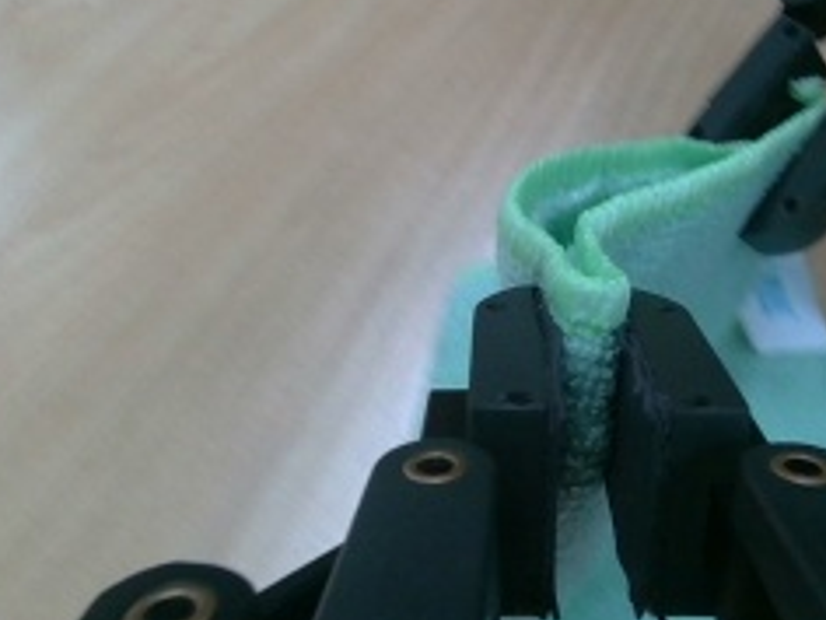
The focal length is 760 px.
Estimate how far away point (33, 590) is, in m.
0.179
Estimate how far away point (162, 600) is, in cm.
6.2
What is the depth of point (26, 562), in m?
0.182
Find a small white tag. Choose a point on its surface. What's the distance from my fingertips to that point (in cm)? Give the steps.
Where the fingertips would meet: pixel (593, 378), depth ≈ 11.2 cm
Small white tag: pixel (785, 324), depth ≈ 21.0 cm
Forward = object depth - fingertip depth = 21.0 - 11.2 = 9.8 cm
Right of the fingertips ≈ 6.2 cm
Down from the fingertips ≈ -1.3 cm
Straight-line distance = √(forward² + right² + down²) = √(9.8² + 6.2² + (-1.3)²) = 11.7 cm
